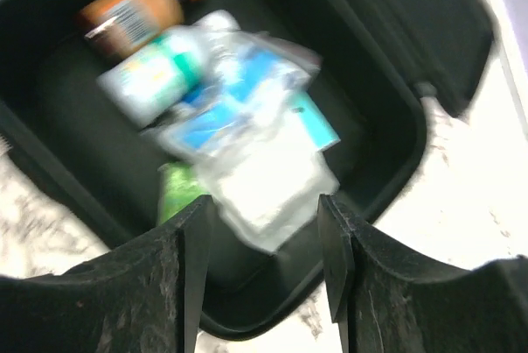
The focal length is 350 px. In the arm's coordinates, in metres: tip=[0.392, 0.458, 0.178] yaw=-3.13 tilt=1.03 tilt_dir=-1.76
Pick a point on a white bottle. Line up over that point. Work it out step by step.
White bottle: at (154, 78)
Spot straight below the gripper: (222, 200)
Offset right in the image ~ -0.049 m
Offset up in the image ~ 0.084 m
Image right, in the arm's axes = (cos(yaw), sin(yaw)) = (cos(-3.13), sin(-3.13)) = (-1.000, -0.012)
Image up, in the arm's axes = (-sin(yaw), cos(yaw)) = (0.012, -1.000)
Move = offset right * image right + offset up * image up = -0.049 * (-1.000, -0.012) + 0.084 * (0.012, -1.000) = (0.050, -0.083) m
Target = tip + move = (0.392, 0.458) + (0.050, -0.083) = (0.442, 0.375) m
Distance to move = sqrt(0.050**2 + (-0.083)**2) = 0.097 m
Lined up to begin with (within 0.02 m)? 0.097 >= 0.02, so no
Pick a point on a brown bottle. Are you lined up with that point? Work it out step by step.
Brown bottle: at (127, 17)
Spot straight below the gripper: (222, 200)
Offset right in the image ~ -0.069 m
Offset up in the image ~ 0.125 m
Image right, in the arm's axes = (cos(yaw), sin(yaw)) = (cos(-3.13), sin(-3.13)) = (-1.000, -0.012)
Image up, in the arm's axes = (-sin(yaw), cos(yaw)) = (0.012, -1.000)
Move = offset right * image right + offset up * image up = -0.069 * (-1.000, -0.012) + 0.125 * (0.012, -1.000) = (0.071, -0.124) m
Target = tip + move = (0.392, 0.458) + (0.071, -0.124) = (0.463, 0.334) m
Distance to move = sqrt(0.071**2 + (-0.124)**2) = 0.143 m
Lined up (within 0.02 m)? 0.143 >= 0.02, so no
